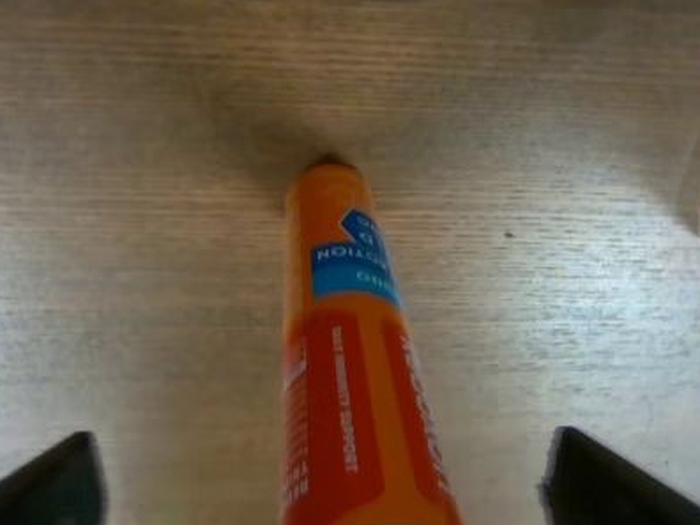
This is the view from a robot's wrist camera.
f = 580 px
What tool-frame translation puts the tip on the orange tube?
It's 0.4 cm right, 1.1 cm up and 1.0 cm forward.
